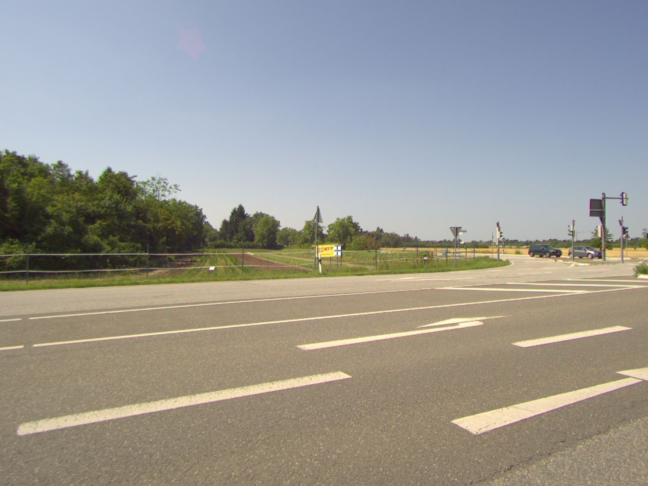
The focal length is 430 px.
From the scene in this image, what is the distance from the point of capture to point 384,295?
1070 centimetres

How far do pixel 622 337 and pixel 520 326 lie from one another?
1.47m

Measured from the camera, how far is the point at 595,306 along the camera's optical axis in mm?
9687

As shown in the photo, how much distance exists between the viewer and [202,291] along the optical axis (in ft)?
37.0

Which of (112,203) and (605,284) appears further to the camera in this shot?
(112,203)

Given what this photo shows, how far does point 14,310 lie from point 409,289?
897 centimetres

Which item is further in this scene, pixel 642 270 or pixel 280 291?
pixel 642 270

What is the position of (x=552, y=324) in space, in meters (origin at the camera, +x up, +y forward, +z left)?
(-1.38, 7.64, -4.03)

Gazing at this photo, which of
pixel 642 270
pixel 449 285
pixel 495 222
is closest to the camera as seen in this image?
pixel 449 285

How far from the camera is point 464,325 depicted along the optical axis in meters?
7.38

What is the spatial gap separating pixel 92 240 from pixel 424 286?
36.0m

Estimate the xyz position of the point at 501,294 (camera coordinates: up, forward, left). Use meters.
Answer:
(-1.28, 11.35, -4.64)

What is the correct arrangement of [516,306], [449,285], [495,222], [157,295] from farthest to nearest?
1. [495,222]
2. [449,285]
3. [157,295]
4. [516,306]

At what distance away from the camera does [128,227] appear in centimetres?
5368

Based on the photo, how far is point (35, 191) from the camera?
37.0 meters

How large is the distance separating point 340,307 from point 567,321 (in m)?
4.20

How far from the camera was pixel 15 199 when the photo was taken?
123 feet

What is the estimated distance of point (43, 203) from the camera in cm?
3940

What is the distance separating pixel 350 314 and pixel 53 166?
47.7 meters

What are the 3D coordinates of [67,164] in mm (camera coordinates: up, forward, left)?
(7931, 45819, 27006)

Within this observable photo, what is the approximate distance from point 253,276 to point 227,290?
577 cm

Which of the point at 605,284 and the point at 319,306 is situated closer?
the point at 319,306

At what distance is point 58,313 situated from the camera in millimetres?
7571
